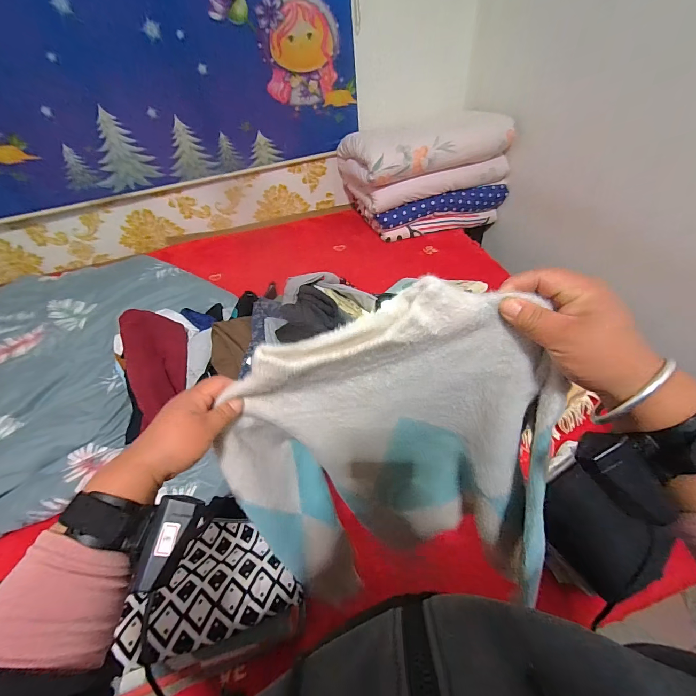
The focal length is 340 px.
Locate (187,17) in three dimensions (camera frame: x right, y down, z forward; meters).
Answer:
(-0.620, -1.271, 1.336)

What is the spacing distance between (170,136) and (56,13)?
1.498ft

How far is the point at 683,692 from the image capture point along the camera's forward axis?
0.524ft

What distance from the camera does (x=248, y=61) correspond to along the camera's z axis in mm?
1454

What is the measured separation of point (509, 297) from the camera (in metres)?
0.27

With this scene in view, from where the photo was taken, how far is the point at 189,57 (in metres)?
1.41

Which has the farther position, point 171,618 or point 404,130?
point 404,130

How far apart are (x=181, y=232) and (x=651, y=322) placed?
6.941ft

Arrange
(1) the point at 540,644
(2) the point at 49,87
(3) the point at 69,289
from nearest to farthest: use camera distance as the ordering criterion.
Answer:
(1) the point at 540,644, (2) the point at 49,87, (3) the point at 69,289

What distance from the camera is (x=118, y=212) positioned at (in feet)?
5.52

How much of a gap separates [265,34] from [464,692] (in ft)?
6.38

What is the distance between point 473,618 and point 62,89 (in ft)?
6.55

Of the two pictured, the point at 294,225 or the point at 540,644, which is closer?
the point at 540,644

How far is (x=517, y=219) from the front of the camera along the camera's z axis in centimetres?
168.0

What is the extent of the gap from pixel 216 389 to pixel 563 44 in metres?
1.74

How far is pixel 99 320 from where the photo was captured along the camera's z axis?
1320 millimetres

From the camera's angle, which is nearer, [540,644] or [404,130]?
[540,644]

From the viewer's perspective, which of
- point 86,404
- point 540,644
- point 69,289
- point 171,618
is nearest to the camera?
point 540,644

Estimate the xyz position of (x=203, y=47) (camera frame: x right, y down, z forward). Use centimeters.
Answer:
(-58.6, -121.5, 139.9)

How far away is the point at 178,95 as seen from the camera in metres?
1.45

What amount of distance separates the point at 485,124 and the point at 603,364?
157.1 centimetres

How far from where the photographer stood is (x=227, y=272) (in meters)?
1.62

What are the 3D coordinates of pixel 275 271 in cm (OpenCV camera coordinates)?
(-35.0, -36.6, 163.9)
